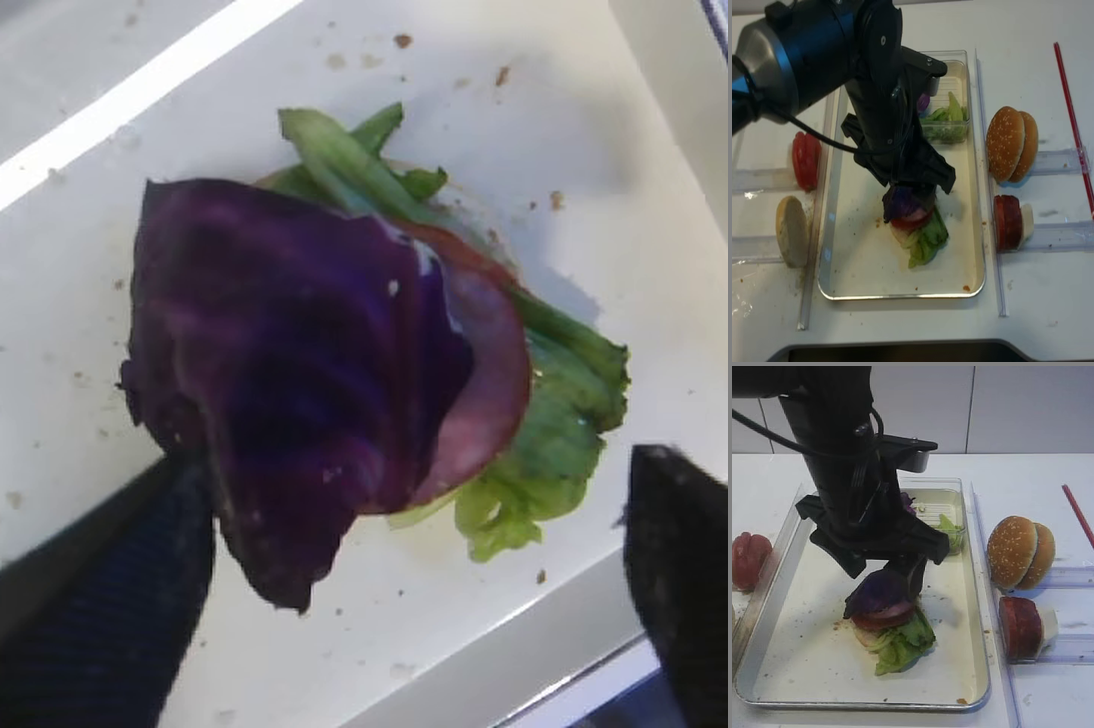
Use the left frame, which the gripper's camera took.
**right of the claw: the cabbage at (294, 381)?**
No.

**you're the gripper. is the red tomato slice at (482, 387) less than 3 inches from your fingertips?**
Yes.

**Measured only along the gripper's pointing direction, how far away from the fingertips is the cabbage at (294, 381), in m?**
It's 0.026 meters.

